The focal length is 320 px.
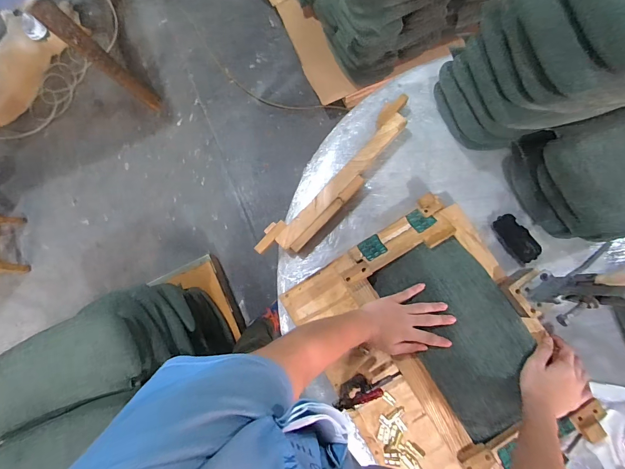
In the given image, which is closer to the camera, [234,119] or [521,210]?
[521,210]

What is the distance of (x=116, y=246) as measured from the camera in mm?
1539

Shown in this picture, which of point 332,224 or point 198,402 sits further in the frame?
point 332,224

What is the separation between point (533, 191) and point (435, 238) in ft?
0.793

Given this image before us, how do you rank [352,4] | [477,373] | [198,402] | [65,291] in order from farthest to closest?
[65,291], [352,4], [477,373], [198,402]

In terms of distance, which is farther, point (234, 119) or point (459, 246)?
point (234, 119)

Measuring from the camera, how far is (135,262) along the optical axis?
5.030 ft

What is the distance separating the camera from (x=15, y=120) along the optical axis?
164.4cm

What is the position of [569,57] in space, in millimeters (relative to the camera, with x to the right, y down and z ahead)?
(319, -221, 402)

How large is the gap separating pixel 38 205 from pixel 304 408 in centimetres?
196.0

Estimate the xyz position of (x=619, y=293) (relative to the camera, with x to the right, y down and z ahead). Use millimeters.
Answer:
(386, 74, 416)

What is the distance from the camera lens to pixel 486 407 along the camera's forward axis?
614mm

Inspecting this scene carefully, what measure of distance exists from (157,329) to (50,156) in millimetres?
1393

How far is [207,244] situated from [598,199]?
1397mm

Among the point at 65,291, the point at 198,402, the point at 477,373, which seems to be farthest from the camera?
the point at 65,291

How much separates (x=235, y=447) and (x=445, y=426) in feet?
1.906

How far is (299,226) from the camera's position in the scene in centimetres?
71.6

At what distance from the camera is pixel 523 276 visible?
615mm

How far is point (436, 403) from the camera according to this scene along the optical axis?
0.636 meters

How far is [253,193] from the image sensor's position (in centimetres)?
159.4

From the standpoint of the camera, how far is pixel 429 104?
770 millimetres

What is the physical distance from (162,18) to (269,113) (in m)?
0.800

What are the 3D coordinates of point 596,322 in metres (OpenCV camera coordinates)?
(0.592, 0.183, 0.689)
